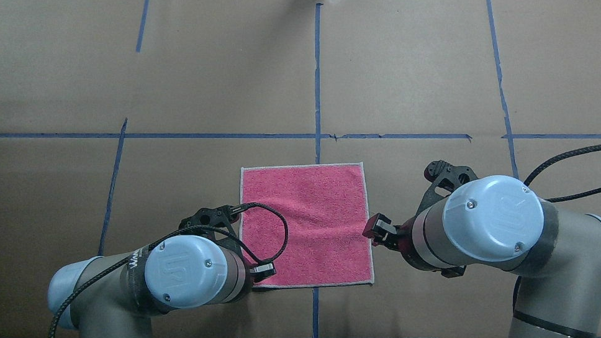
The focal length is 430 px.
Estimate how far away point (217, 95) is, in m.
0.932
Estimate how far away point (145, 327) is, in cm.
49.0
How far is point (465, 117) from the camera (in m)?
0.920
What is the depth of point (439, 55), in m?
0.974
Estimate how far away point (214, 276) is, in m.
0.459
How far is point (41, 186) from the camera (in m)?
0.854
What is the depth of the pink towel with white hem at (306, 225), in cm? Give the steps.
Actual size ≈ 24.0 cm
Opposite edges: (304, 164), (307, 286)
Size in the image = √((307 - 304)² + (286 - 164)²) = 122 px
Distance from the camera = focal length × actual size / size in the image = 430 × 24.0 / 122 = 84.6 cm
